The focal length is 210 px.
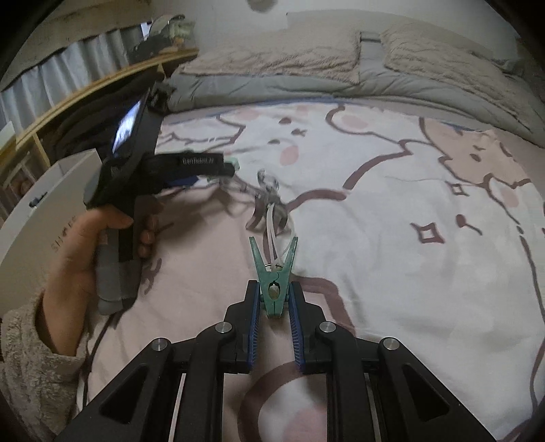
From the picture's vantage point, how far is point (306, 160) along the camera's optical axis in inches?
10.05

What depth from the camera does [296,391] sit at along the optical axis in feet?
0.303

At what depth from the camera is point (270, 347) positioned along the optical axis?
4.42 inches

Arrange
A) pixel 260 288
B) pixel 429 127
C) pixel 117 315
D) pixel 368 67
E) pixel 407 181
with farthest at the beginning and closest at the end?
1. pixel 368 67
2. pixel 429 127
3. pixel 407 181
4. pixel 117 315
5. pixel 260 288

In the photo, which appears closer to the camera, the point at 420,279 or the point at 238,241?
the point at 420,279

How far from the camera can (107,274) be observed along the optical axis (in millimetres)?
135

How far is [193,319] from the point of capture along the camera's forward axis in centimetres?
13.2

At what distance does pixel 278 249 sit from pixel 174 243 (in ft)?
0.356

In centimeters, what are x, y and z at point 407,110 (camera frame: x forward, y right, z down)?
(42.1, 37.0, -34.3)

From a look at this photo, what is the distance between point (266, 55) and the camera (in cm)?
55.7

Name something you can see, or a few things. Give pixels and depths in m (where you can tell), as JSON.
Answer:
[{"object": "white box", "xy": [44, 211]}, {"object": "green clothes peg", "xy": [273, 272], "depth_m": 0.125}, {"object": "wooden shelf", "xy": [102, 82]}]

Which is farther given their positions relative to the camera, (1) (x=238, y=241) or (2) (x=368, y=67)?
(2) (x=368, y=67)

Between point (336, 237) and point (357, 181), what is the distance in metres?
0.087

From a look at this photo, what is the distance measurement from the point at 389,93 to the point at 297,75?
0.312 m

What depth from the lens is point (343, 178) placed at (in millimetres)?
217

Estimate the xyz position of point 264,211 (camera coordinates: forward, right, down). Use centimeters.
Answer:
(17.4, -0.8, -1.9)

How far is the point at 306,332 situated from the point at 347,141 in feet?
0.921

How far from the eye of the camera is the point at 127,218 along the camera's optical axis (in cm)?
14.3
